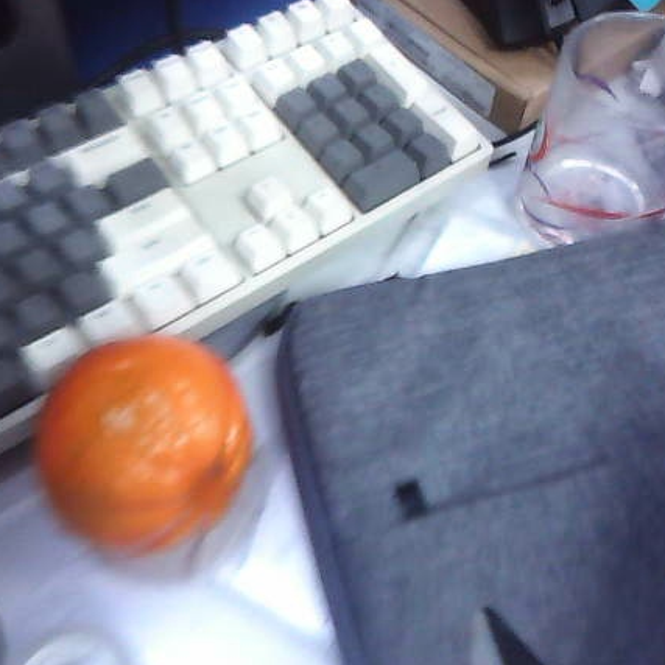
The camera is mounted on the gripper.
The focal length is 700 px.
Prompt: I need to know which of the orange at [142, 441] and the keyboard at [105, 225] is closer to the gripper fingertips.
Response: the orange

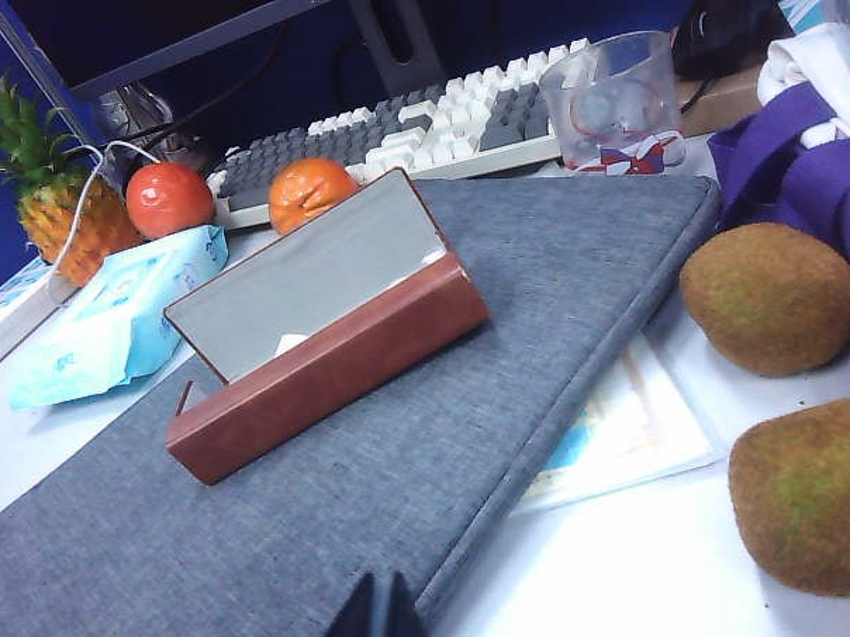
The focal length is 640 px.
Prompt: I need to know which of the case at [321, 373] and the cup at [610, 106] is closer to the gripper fingertips.
Response: the case

